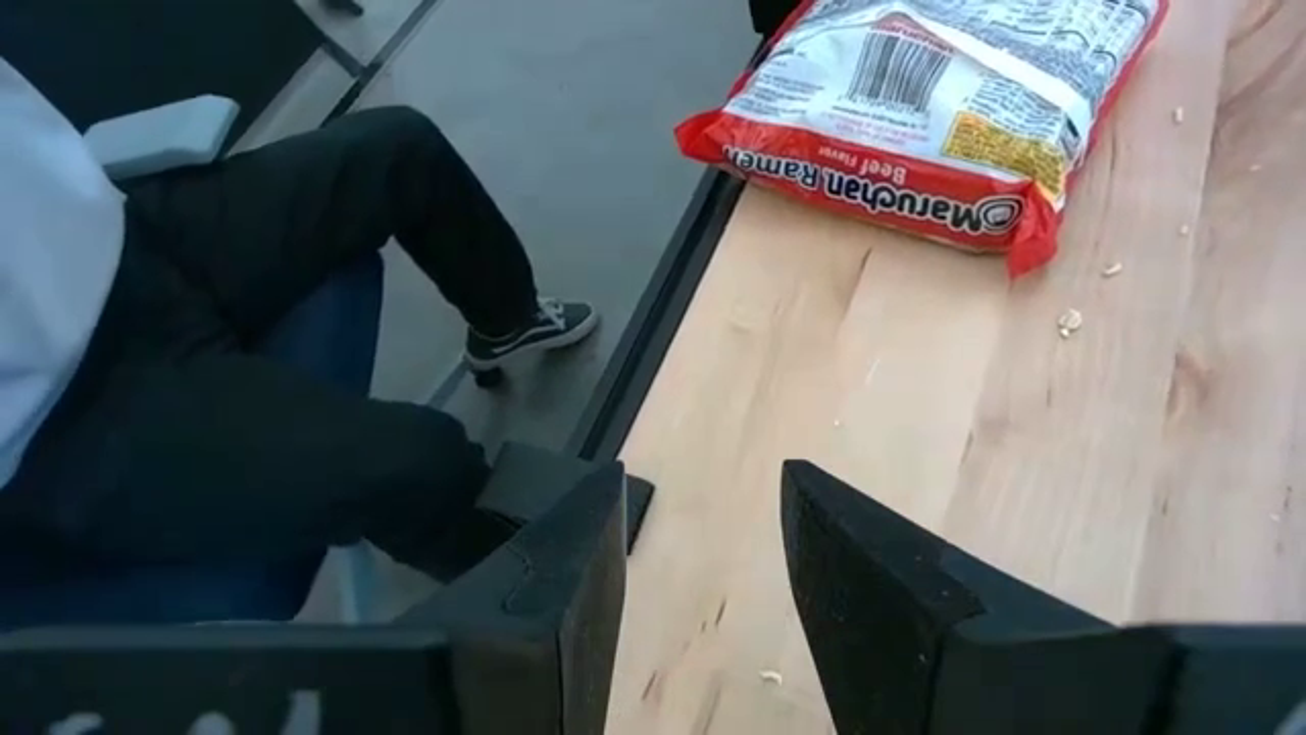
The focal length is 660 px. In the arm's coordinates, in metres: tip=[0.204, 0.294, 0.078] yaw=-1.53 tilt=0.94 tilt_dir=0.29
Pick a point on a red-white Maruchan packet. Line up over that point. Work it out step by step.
Red-white Maruchan packet: pixel (913, 113)
Where the gripper would land: (791, 600)
Gap right in the image ≈ 0.060 m
Gap up in the image ≈ 0.139 m
Image right, in the arm's axes = (cos(yaw), sin(yaw)) = (cos(-1.53), sin(-1.53)) = (0.041, -0.999)
Image up, in the arm's axes = (-sin(yaw), cos(yaw)) = (0.999, 0.041)
Move = gap right × image right + gap up × image up = 0.060 × (0.041, -0.999) + 0.139 × (0.999, 0.041) = (0.141, -0.054) m
Goal = tip + move = (0.204, 0.294) + (0.141, -0.054) = (0.345, 0.240) m
Length of the move = √(0.141² + (-0.054)²) = 0.151 m
Already lined up (within 0.02 m)? 0.151 ≥ 0.02, so no
